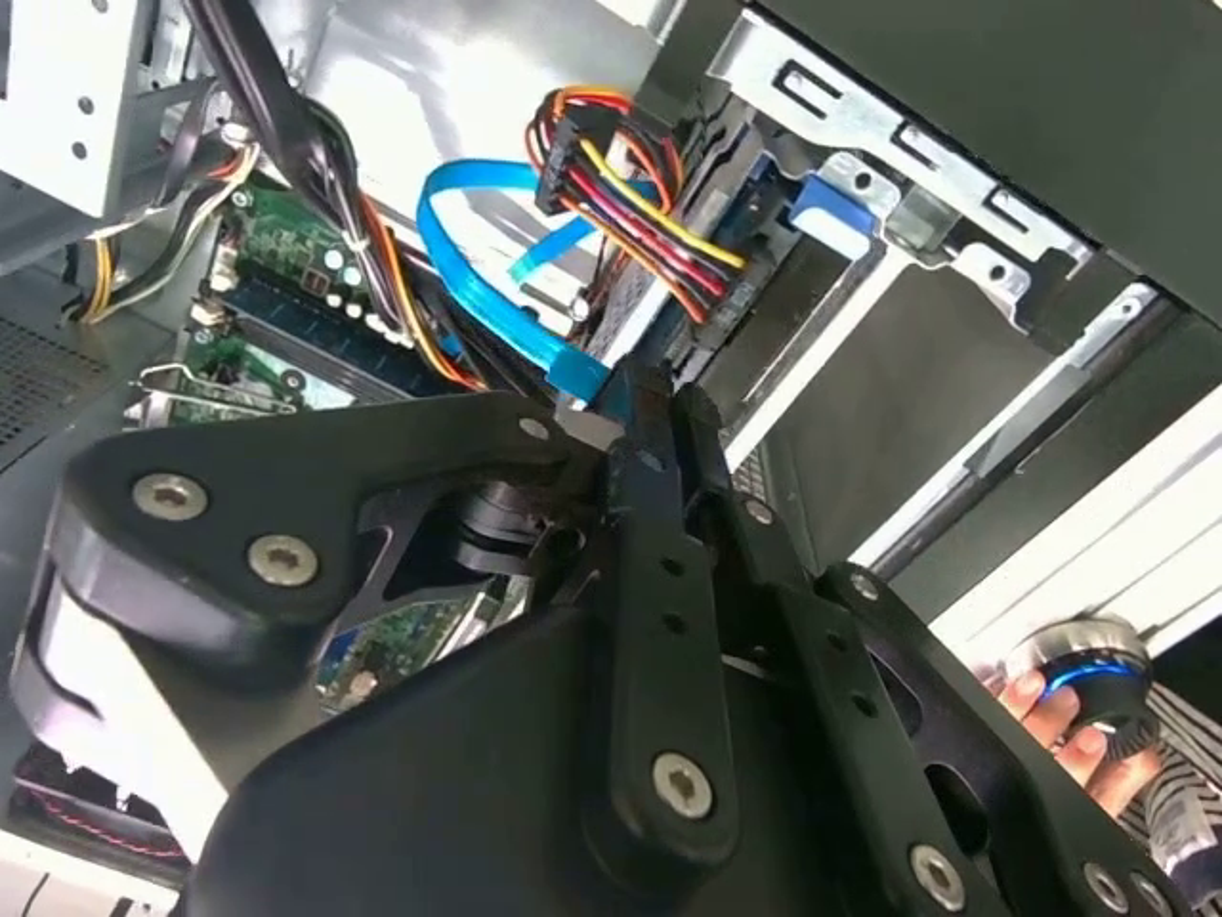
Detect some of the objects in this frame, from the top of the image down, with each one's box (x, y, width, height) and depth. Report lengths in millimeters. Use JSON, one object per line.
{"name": "black cable bundle", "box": [183, 0, 300, 388], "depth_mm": 208}
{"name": "multicolored power cable", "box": [525, 86, 220, 237], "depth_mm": 165}
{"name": "green motherboard", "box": [139, 181, 336, 532], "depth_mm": 344}

